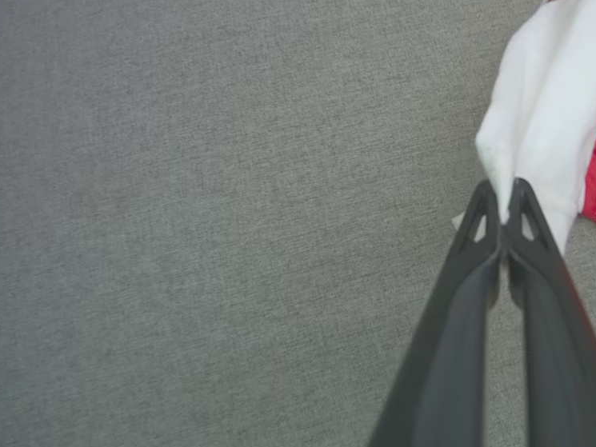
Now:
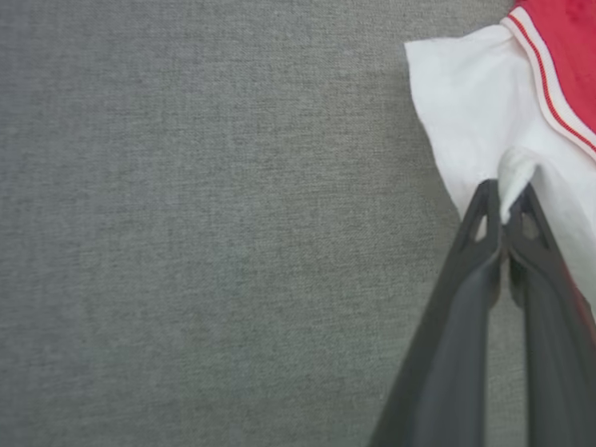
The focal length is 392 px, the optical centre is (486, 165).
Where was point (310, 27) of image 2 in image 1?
[415, 227]
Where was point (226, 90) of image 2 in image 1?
[364, 304]
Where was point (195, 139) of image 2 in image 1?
[351, 353]
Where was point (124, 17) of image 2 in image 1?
[268, 258]
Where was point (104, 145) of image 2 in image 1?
[286, 373]
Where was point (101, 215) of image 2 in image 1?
[299, 430]
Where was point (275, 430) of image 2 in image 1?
out of view
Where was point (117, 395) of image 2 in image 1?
out of view
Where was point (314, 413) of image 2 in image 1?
out of view
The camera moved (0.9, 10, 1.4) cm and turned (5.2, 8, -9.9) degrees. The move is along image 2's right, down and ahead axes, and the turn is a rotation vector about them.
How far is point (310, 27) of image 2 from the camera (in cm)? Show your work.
In image 1: (415, 227)
Lens distortion: small
Corrected for the turn = (415, 227) rotated by (-5.2, -8, 9.9) degrees = (342, 248)
Shift in y = 248 - 27 = 221 px
Pixels from centre = 248 - 165 = 83 px
Depth = (focal length × move down - pixels from centre × move ahead) / shift = (392 × 10 - 83 × 1.4) / 221 = (3920 - 116.2) / 221 = 3803.8 / 221 = 17.2 cm
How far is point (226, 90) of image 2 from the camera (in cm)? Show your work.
In image 1: (364, 304)
Lens distortion: small
Corrected for the turn = (364, 304) rotated by (-5.2, -8, 9.9) degrees = (267, 325)
Shift in y = 325 - 90 = 235 px
Pixels from centre = 325 - 165 = 160 px
Depth = (focal length × move down - pixels from centre × move ahead) / shift = (392 × 10 - 160 × 1.4) / 235 = (3920 - 224) / 235 = 3696 / 235 = 15.7 cm
